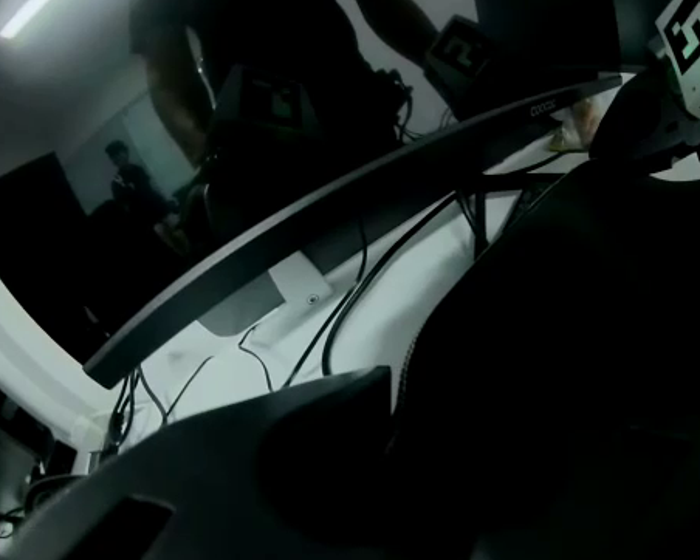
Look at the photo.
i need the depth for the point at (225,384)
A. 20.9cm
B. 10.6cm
A. 20.9cm
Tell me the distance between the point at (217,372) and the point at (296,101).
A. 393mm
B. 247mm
B. 247mm
